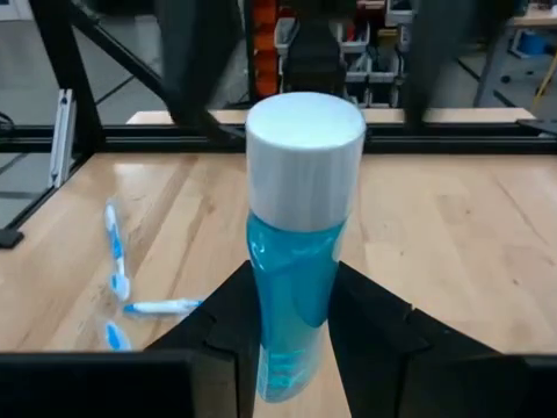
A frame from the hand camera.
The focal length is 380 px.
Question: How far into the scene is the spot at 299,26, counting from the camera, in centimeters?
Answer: 48 cm

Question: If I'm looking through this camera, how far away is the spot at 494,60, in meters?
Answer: 2.18 m

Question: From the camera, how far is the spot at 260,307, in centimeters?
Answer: 9 cm

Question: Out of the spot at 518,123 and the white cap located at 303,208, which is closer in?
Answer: the white cap located at 303,208

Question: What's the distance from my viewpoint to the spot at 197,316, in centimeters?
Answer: 7 cm

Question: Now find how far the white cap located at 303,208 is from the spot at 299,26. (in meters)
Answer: 0.47 m

